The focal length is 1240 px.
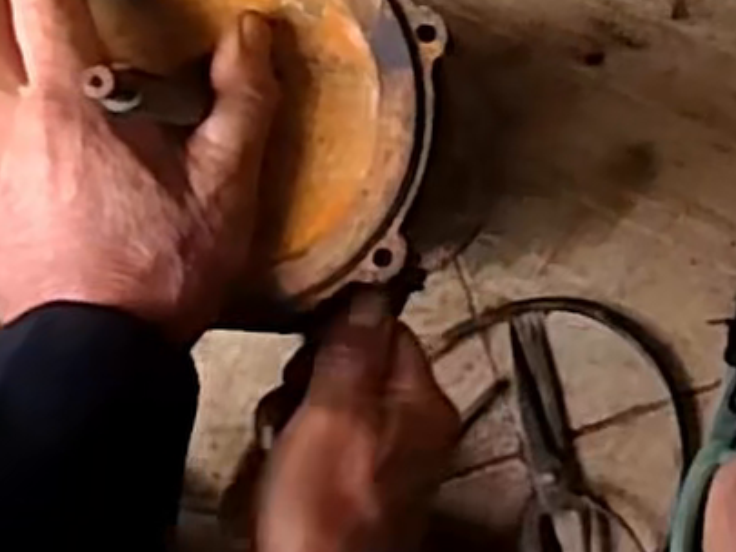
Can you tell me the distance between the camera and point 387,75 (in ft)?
1.44

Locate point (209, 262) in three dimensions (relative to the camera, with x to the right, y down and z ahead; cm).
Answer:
(-5.1, -0.5, 43.5)

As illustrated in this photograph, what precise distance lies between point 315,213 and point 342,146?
2.6 centimetres

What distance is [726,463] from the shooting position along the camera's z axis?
635 millimetres

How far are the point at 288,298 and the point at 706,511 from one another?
311 millimetres

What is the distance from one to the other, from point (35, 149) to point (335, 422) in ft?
0.43

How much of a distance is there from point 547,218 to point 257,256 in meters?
0.33

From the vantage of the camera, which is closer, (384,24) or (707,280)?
(384,24)

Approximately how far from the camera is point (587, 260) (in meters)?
0.74

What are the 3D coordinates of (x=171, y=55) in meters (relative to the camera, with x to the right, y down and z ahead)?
(-0.069, -0.080, 0.466)

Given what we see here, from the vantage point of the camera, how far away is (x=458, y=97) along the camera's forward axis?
63.9 centimetres

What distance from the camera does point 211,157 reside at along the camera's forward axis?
0.43 m

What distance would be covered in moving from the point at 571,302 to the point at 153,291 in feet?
1.23

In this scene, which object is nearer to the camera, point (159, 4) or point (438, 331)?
point (159, 4)

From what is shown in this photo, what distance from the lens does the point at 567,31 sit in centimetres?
73.8

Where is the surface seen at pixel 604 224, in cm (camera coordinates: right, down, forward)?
(14.2, -3.1, 73.7)

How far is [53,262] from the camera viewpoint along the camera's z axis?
43.2cm

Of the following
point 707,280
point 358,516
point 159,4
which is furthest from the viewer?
point 707,280

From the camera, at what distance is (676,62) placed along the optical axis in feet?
2.37

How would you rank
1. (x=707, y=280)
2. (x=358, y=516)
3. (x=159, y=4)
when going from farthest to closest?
(x=707, y=280), (x=159, y=4), (x=358, y=516)

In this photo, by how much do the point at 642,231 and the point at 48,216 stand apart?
1.318 ft

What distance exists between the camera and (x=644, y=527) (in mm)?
740

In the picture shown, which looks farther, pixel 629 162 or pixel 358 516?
pixel 629 162
